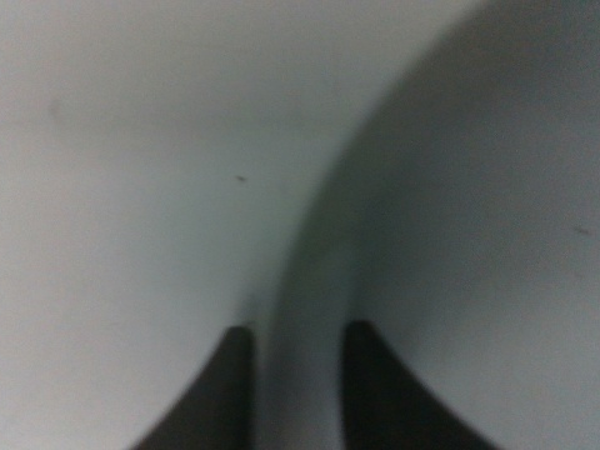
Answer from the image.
Prompt: Say which is nearer to the lens: the grey bowl seen at 506,225 or the point at 271,365.
Response: The point at 271,365.

Prompt: how far between the point at 208,191 and the grey bowl seen at 506,225
(in millimetres)
Response: 61 millimeters.

Prompt: Estimate depth: the point at 393,291. (in millimetres)
Response: 118 millimeters.

Prompt: Give me the depth of the point at 61,298. (in millimetres)
Response: 112 millimeters.

